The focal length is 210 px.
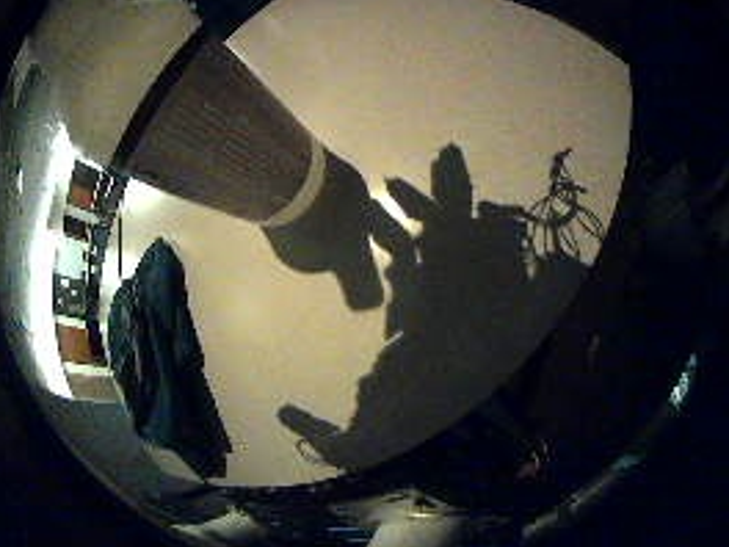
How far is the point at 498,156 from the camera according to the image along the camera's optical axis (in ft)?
0.317

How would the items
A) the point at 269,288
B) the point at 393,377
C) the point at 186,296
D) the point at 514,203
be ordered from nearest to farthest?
1. the point at 514,203
2. the point at 393,377
3. the point at 269,288
4. the point at 186,296

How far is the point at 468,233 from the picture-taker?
0.347 feet

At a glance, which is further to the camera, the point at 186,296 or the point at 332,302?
the point at 186,296

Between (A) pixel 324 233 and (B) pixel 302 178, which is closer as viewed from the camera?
(B) pixel 302 178

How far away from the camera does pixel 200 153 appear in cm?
5.6

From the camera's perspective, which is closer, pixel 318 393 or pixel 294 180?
pixel 294 180

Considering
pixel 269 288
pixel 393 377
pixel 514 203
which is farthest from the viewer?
pixel 269 288

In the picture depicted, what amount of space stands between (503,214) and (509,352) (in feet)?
0.250

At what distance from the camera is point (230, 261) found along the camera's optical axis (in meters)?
0.163

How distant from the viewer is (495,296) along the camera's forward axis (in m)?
0.102

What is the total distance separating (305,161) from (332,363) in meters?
0.126

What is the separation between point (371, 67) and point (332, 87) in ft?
0.134

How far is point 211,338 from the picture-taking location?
0.172m

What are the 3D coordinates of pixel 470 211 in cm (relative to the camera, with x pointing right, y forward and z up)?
(6.0, 10.5, 3.2)

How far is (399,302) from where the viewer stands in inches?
4.67

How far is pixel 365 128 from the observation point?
0.407ft

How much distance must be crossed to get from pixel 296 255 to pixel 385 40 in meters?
0.226

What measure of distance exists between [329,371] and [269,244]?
9.9 cm

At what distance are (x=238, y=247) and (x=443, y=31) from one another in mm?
283

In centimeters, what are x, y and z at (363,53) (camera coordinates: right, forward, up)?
(-0.1, 12.4, 20.7)

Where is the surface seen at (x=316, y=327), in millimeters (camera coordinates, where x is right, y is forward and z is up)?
(-31, 135, -36)

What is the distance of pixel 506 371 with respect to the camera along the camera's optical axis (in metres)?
0.099
